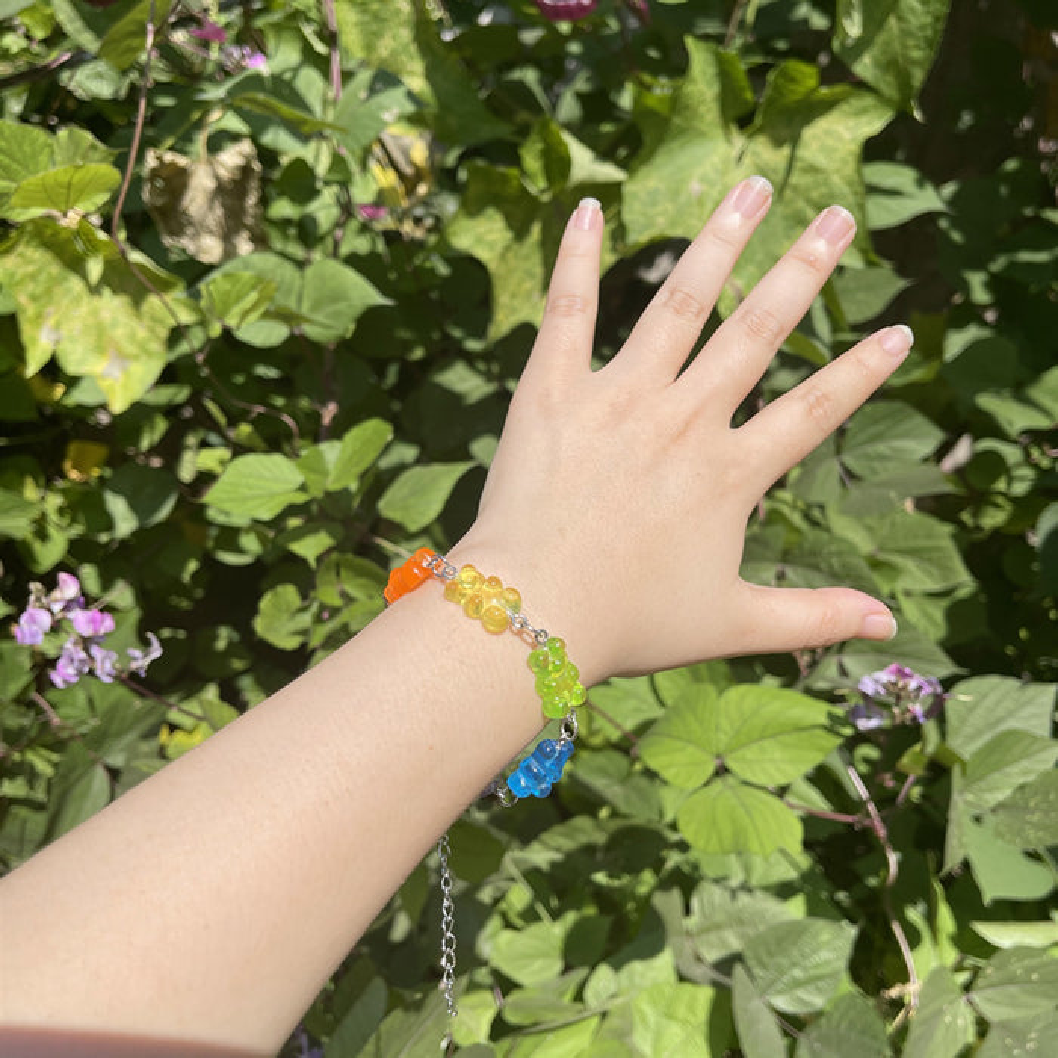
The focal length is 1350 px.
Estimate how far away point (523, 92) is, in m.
0.599
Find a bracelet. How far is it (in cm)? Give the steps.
Pixel: (546, 683)
Edge pixels: (446, 1042), (496, 579)
Size in pixels = sqrt((496 - 446)^2 + (1042 - 579)^2) = 466 px
True size: about 13.4 cm
Distance from the camera = focal length * true size / size in pixels = 1350 * 13.4 / 466 = 38.8 cm
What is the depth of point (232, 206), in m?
0.598
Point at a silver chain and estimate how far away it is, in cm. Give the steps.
Pixel: (448, 928)
Edge pixels: (445, 835), (451, 1016)
Size in pixels = sqrt((451 - 445)^2 + (1016 - 835)^2) = 181 px
True size: about 5.9 cm
Distance from the camera = focal length * true size / size in pixels = 1350 * 5.9 / 181 = 44.0 cm
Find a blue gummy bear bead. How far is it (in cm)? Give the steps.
Pixel: (540, 768)
Edge pixels: (514, 795), (569, 741)
Size in pixels = sqrt((569 - 514)^2 + (795 - 741)^2) = 77 px
True size: about 2.4 cm
Distance from the camera = focal length * true size / size in pixels = 1350 * 2.4 / 77 = 42.1 cm
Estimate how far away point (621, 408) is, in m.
0.427
